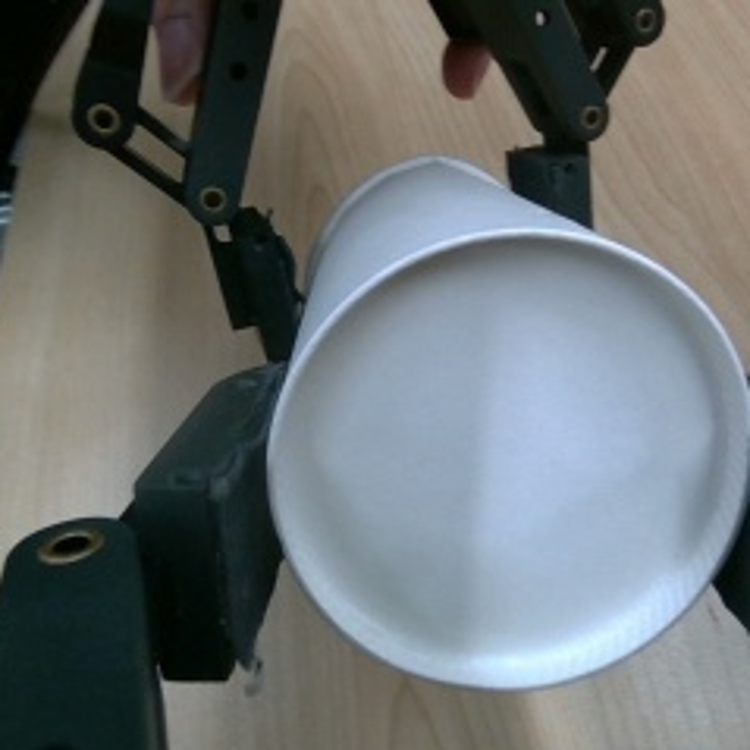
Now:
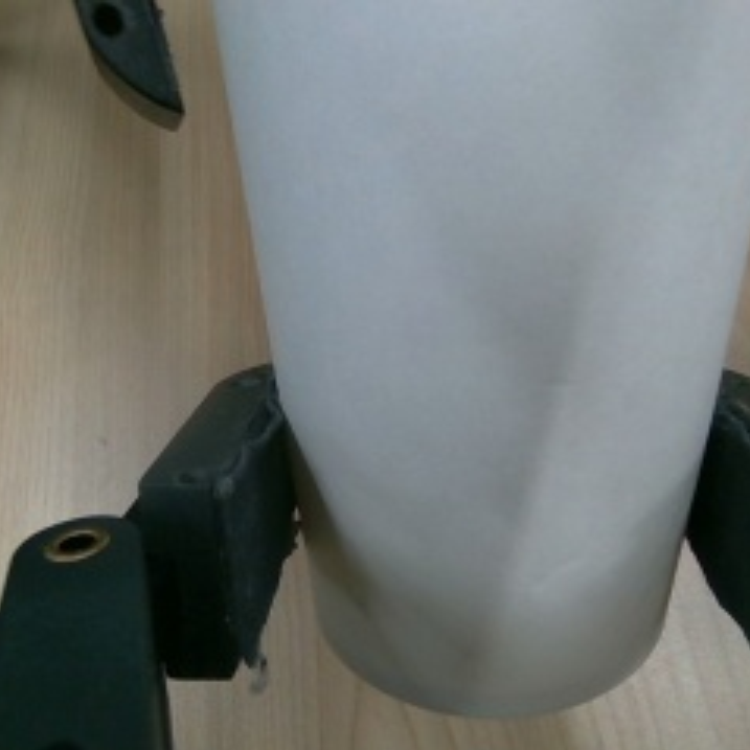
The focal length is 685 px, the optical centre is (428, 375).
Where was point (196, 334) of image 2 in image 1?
hidden
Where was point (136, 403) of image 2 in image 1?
hidden
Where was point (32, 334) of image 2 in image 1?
[88, 388]
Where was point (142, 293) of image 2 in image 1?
[188, 350]
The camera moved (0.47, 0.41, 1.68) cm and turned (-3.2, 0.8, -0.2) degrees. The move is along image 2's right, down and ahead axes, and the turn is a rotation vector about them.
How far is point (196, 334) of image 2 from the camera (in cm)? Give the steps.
Same point in image 1: hidden, so can't triangulate
Depth by eye ≈ 20.5 cm
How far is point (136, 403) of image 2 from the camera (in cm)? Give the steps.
Same point in image 1: hidden, so can't triangulate
Depth by eye ≈ 19.4 cm
